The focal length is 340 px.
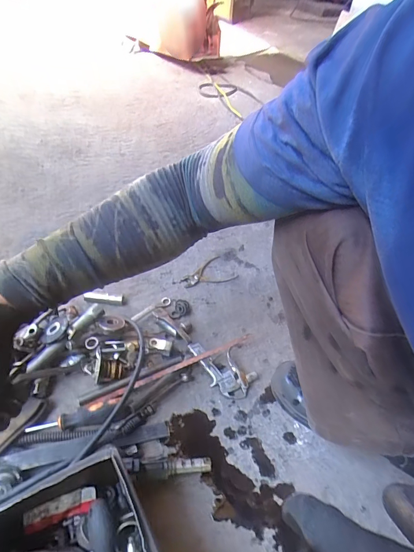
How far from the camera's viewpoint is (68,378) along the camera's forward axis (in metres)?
0.570

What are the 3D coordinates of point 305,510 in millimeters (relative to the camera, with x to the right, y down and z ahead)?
(56, 134, 194)

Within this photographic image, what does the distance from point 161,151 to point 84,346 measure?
853 mm

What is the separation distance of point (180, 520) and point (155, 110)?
1.380 meters

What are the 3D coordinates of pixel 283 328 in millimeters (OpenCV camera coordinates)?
(154, 106, 685)

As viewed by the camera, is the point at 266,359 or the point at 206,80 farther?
the point at 206,80

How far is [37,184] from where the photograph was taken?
3.303 ft

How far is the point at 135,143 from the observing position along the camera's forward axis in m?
1.263

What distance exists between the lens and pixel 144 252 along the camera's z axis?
33.6 centimetres

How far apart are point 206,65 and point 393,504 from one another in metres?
2.011

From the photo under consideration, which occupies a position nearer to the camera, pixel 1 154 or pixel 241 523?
pixel 241 523

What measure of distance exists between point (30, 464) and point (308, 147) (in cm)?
51.2

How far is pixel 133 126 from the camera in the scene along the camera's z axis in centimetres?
135.2

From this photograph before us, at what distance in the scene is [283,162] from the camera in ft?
0.797

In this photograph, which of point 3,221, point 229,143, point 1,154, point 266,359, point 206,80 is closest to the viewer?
point 229,143

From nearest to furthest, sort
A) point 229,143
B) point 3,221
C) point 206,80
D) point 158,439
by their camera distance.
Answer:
point 229,143 → point 158,439 → point 3,221 → point 206,80

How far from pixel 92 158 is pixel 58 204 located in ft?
0.858

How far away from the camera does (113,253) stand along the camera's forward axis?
320mm

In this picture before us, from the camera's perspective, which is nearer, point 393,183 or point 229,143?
point 393,183

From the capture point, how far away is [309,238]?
0.898 ft

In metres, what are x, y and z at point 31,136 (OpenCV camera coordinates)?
(-0.607, -0.483, 1.178)

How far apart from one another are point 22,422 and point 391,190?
1.811 ft

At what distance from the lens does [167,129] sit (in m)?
1.314
